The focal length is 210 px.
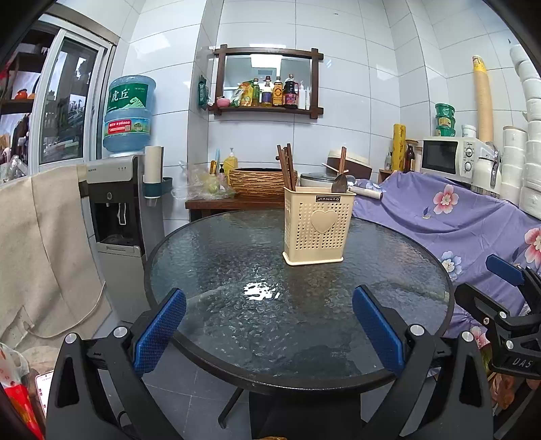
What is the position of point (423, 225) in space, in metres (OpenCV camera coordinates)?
(0.712, -0.008, 0.778)

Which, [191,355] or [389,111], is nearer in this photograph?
[191,355]

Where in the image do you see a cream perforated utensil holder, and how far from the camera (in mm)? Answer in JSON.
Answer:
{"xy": [318, 227], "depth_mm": 413}

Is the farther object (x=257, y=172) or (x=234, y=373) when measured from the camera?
(x=257, y=172)

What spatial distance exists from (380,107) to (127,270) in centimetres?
200.0

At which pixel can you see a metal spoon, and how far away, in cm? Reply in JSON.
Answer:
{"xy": [339, 184], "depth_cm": 42.7}

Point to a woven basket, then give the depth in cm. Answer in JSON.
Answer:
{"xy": [260, 181], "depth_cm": 101.0}

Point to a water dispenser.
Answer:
(116,206)

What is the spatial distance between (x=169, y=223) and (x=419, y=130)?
1779 mm

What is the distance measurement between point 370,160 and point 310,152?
0.487 metres

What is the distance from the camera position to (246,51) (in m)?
1.065

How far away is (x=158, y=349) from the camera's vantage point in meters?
0.075

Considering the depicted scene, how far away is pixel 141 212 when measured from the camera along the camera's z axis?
0.822 m

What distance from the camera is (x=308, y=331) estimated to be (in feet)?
0.859

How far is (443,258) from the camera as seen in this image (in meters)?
0.623

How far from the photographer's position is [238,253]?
48.6cm

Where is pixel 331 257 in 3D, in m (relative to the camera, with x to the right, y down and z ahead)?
(0.137, 0.066, 0.450)

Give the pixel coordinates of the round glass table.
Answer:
(236, 314)

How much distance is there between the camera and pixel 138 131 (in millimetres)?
750

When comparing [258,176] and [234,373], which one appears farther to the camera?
[258,176]

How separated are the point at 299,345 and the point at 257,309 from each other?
9.3cm

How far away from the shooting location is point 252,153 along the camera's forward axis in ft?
4.482
